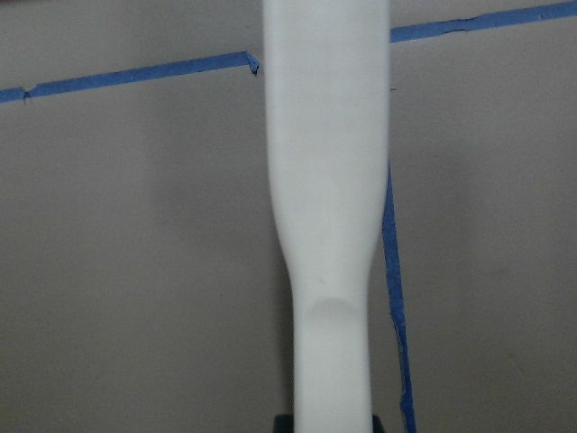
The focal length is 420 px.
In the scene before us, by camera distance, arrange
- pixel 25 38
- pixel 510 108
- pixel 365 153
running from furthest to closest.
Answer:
pixel 25 38 > pixel 510 108 > pixel 365 153

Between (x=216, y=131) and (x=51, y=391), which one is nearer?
(x=216, y=131)

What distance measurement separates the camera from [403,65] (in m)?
0.292

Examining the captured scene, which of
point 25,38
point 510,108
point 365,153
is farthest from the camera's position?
point 25,38

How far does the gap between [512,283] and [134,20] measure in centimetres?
33.4

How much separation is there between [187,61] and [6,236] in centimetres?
20.0

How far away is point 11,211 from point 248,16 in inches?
9.41

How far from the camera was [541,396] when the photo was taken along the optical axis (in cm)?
28.6

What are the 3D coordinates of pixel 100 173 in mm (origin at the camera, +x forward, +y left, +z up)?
(320, 145, 32)

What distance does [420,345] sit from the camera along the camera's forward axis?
29.4 centimetres

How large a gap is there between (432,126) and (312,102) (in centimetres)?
20.8

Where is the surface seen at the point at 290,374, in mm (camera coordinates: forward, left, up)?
(306, -1, -117)

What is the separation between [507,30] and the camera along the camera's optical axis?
28.4 cm

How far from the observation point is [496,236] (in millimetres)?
288

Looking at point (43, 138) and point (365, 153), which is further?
point (43, 138)

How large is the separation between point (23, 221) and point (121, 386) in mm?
151

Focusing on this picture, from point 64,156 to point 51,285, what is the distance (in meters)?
0.102

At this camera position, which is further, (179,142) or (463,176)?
(179,142)

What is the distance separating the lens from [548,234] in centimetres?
28.4

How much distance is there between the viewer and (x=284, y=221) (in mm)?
114

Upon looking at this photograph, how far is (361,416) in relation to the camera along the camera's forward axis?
11.1 centimetres

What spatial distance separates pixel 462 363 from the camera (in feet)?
0.956

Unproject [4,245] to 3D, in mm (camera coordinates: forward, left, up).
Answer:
(331, 227, -24)
